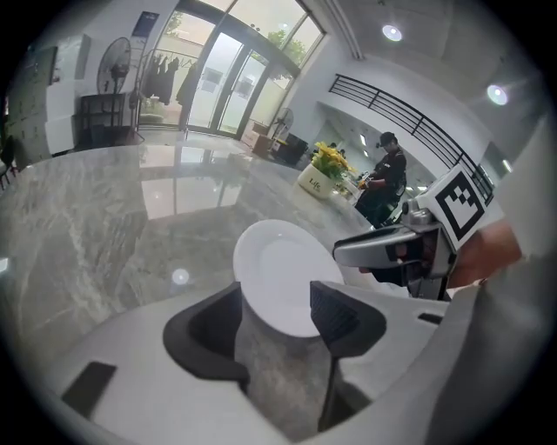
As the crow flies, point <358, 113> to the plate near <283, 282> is 4.94 metres.
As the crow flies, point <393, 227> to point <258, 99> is 4.27 metres.
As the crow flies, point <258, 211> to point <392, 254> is 0.21 metres.
